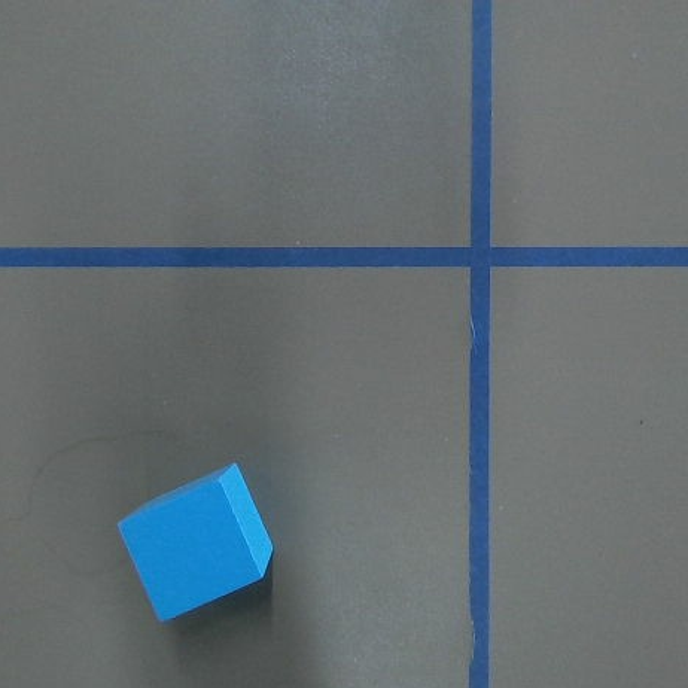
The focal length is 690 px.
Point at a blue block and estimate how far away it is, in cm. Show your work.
Position in the image: (197, 542)
Edge pixels: (137, 569), (260, 515)
Size in pixels = √((260 − 137)² + (569 − 515)²) = 134 px
True size ≈ 6.3 cm
Distance = focal length × true size ÷ size in pixels = 690 × 6.3 ÷ 134 = 32.4 cm
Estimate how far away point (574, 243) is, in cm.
35.8
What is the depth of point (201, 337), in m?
0.359
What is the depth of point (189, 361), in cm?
35.9
